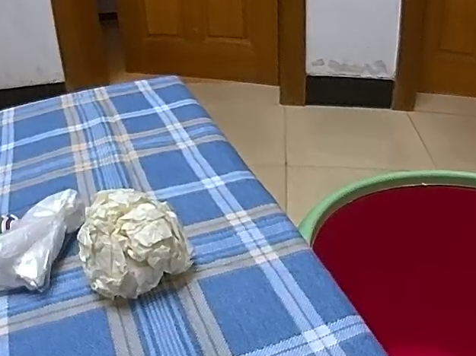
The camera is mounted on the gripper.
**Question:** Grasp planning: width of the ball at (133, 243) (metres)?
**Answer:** 0.053 metres

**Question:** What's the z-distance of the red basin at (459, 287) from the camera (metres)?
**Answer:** 0.410 metres

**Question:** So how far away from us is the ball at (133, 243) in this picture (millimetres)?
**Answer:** 219 millimetres

